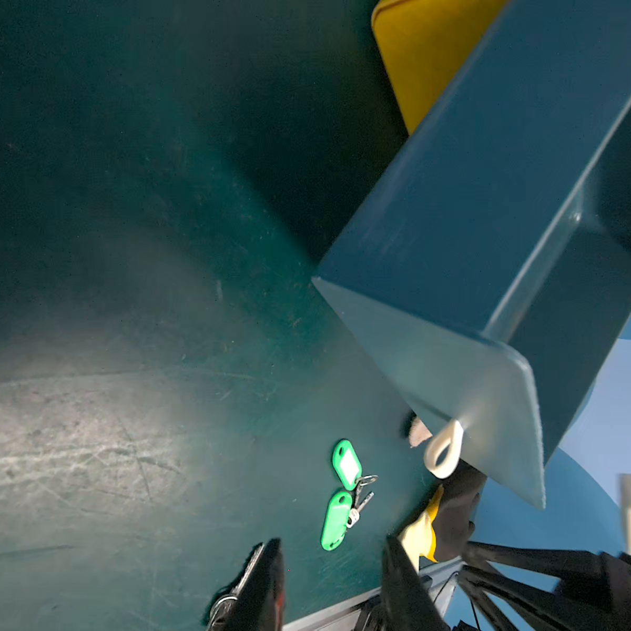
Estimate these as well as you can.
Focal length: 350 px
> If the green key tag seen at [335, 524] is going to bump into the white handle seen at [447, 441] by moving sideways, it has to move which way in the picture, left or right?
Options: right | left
right
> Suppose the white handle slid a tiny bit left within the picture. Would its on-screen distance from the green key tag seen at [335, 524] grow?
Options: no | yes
no
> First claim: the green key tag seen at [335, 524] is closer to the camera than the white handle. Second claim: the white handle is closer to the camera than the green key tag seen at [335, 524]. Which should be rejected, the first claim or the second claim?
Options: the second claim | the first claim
the first claim
